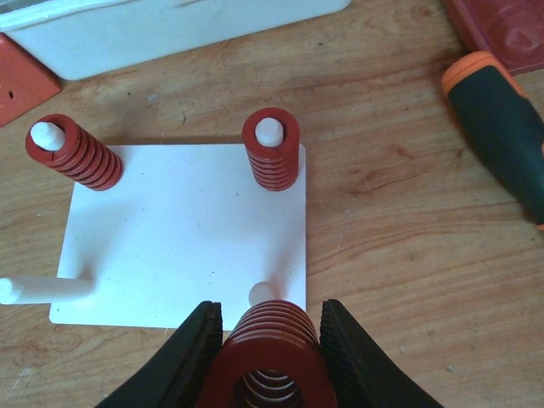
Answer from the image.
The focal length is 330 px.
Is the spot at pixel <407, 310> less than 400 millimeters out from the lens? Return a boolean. True
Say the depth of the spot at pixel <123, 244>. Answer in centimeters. Roughly 21.3 centimeters.
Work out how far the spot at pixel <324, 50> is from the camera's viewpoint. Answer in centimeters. Roughly 25.8 centimeters.
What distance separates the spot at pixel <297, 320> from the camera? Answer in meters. Roughly 0.101 meters.
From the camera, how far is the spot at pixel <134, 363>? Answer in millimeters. Roughly 207 millimeters.
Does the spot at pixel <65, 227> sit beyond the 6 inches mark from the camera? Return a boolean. True
